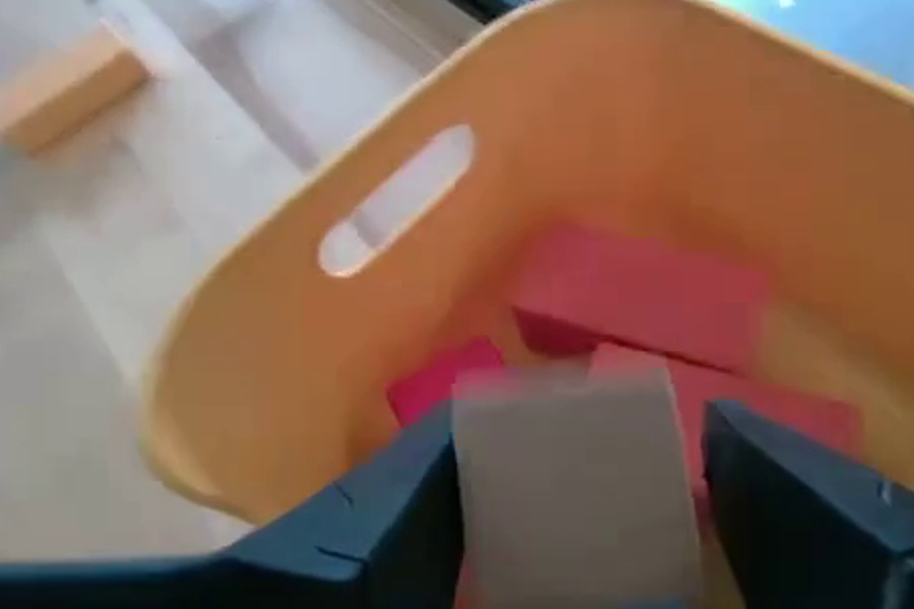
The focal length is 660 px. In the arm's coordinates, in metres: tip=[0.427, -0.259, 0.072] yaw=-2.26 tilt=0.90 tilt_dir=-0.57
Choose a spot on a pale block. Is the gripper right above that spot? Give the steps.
Pale block: pixel (577, 478)
Going straight down, the gripper lands at: (596, 423)
Gap right in the picture ~ -0.002 m
Gap up in the picture ~ -0.015 m
Picture right, in the arm's axes = (cos(yaw), sin(yaw)) = (cos(-2.26), sin(-2.26)) = (-0.636, -0.772)
Picture up, in the arm's axes = (-sin(yaw), cos(yaw)) = (0.772, -0.636)
Move = gap right * picture right + gap up * picture up = -0.002 * (-0.636, -0.772) + (-0.015) * (0.772, -0.636) = (-0.010, 0.011) m
Goal = tip + move = (0.427, -0.259) + (-0.010, 0.011) = (0.417, -0.248) m
Length of the move = sqrt((-0.010)**2 + 0.011**2) = 0.015 m
Lined up (within 0.02 m)? 0.015 < 0.02, so yes
